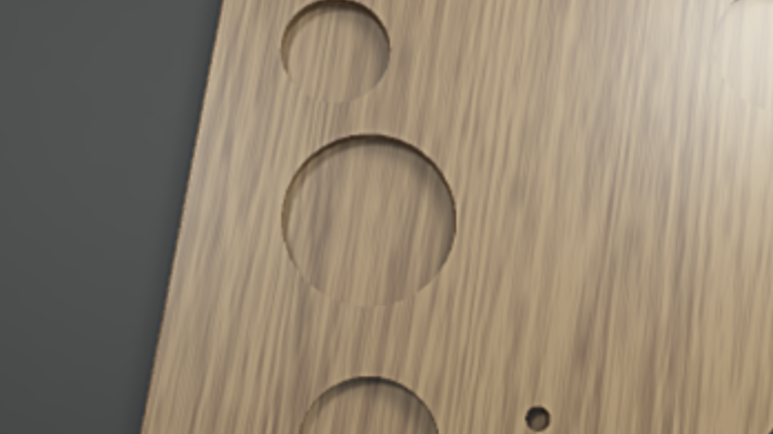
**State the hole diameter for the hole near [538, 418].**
6 mm

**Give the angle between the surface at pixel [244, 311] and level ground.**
0°

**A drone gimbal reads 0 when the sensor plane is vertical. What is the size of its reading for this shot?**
80°

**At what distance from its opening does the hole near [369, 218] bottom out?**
6 mm

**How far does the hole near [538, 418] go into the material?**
8 mm

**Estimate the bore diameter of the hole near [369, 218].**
41 mm

